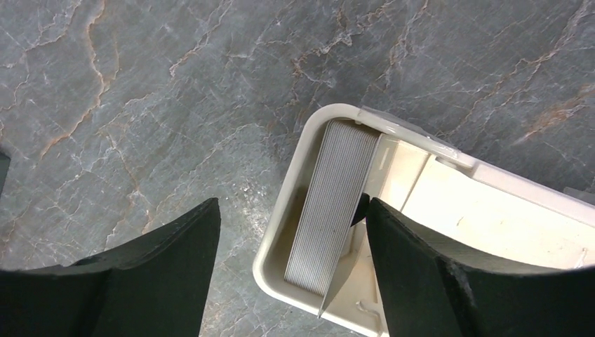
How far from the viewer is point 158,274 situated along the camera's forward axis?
0.08 meters

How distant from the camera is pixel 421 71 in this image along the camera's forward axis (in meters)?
0.17

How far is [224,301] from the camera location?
0.23 meters

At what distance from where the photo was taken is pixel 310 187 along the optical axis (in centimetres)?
12.9

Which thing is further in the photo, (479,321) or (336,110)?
(336,110)

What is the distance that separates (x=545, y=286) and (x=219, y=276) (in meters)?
0.21

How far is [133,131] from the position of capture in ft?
0.68

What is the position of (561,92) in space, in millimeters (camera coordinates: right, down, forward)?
(145, -42, 164)

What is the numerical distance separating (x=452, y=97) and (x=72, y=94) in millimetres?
246

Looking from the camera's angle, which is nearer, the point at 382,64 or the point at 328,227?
the point at 328,227

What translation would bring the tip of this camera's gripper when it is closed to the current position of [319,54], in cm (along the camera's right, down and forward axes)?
(1.5, -8.4, 2.8)

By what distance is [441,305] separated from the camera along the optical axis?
0.240 ft

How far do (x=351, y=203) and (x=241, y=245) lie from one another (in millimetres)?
113

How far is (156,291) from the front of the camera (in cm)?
8.1

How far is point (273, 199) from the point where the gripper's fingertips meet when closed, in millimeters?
56

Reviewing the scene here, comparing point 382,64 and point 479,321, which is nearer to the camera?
point 479,321

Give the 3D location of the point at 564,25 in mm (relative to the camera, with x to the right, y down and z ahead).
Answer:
(140, -75, 157)

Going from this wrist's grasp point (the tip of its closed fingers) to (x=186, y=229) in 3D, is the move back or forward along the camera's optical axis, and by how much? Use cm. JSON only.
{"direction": "back", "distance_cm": 4.8}

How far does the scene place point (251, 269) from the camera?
22.1cm

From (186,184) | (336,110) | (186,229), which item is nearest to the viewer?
(186,229)

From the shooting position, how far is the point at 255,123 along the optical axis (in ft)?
0.63

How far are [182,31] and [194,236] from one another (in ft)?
0.45

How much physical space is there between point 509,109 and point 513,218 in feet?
0.21

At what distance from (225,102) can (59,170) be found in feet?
0.46

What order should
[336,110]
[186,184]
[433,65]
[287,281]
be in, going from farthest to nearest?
1. [186,184]
2. [433,65]
3. [287,281]
4. [336,110]

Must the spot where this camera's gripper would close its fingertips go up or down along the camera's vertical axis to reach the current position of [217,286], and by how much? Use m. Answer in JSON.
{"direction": "down", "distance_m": 0.071}

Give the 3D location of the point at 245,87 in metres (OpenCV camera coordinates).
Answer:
(-0.032, -0.051, 0.189)
